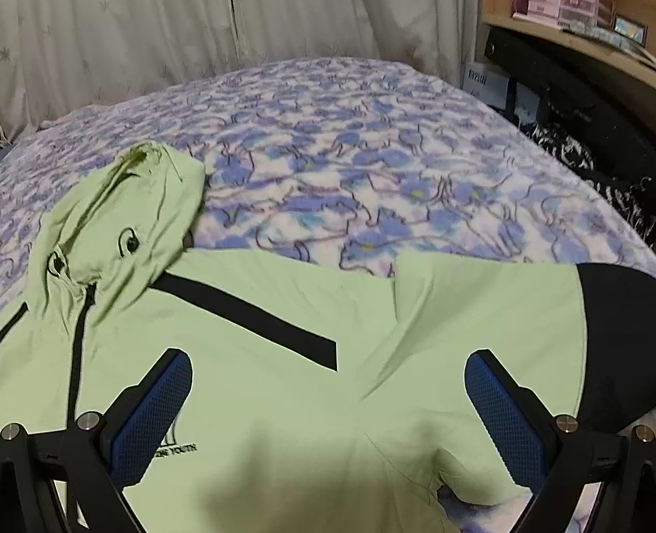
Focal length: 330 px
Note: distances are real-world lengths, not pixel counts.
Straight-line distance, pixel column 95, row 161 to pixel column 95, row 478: 67.4 centimeters.
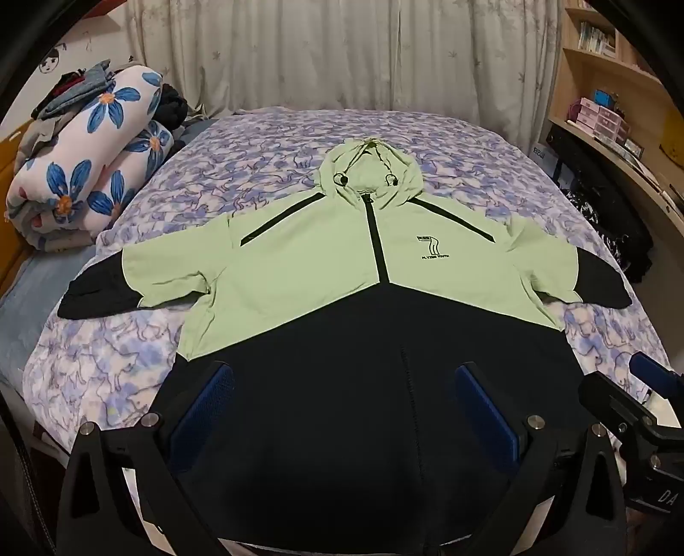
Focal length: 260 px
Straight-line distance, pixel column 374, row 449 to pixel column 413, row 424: 4.8 centimeters.
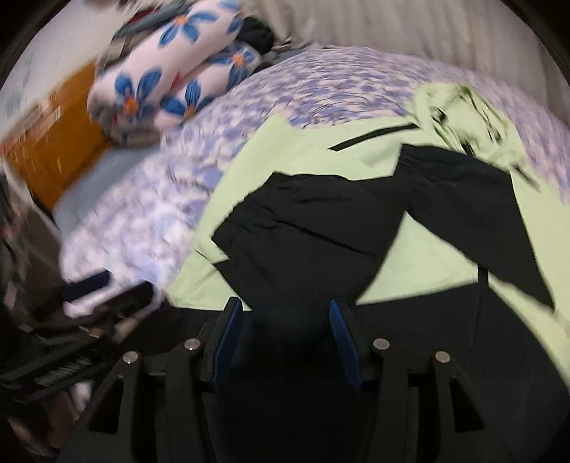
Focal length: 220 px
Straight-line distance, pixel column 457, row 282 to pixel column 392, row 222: 8.7 centimeters.
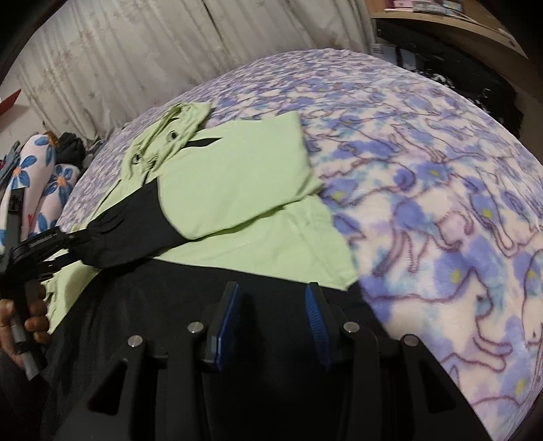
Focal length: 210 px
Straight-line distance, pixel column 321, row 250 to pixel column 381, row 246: 5.1 centimeters.
